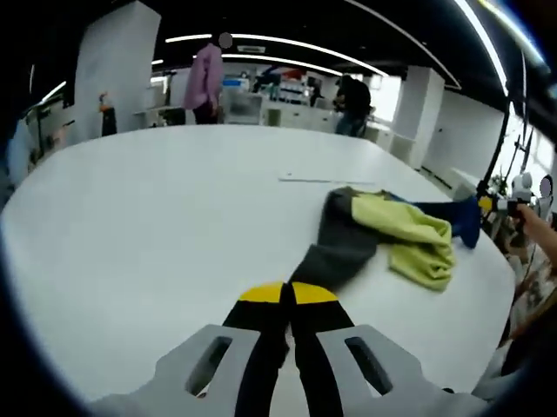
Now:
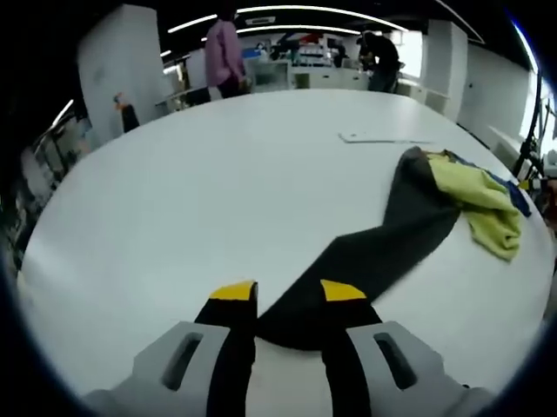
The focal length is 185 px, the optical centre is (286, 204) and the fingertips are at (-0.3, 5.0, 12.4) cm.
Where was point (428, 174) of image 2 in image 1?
[348, 209]
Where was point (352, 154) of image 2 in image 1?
[285, 191]
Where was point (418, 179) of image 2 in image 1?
[340, 214]
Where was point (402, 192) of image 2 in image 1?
[329, 226]
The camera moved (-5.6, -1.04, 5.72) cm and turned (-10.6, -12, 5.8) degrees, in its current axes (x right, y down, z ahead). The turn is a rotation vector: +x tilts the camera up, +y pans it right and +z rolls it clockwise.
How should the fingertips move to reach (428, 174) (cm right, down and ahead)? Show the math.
Same point in image 1: (348, 209)
Lens distortion: too large to triangulate
Depth: about 22.3 cm
Right of the camera: about 22.1 cm
Down from the camera: about -4.7 cm
From the fingertips = (right, down, depth) - fingertips = (22.1, -4.7, 22.3) - (-0.3, 5.0, 12.4) = (22.4, -9.7, 9.9) cm
Between the fingers? no
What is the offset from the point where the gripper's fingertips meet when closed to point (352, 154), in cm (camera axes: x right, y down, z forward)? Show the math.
Same point in image 1: (285, 191)
Lens distortion: too large to triangulate
Depth: about 31.3 cm
Right of the camera: about 11.9 cm
Down from the camera: about -9.1 cm
From the fingertips = (right, down, depth) - fingertips = (11.9, -9.1, 31.3) - (-0.3, 5.0, 12.4) = (12.2, -14.1, 18.9) cm
Between the fingers? no
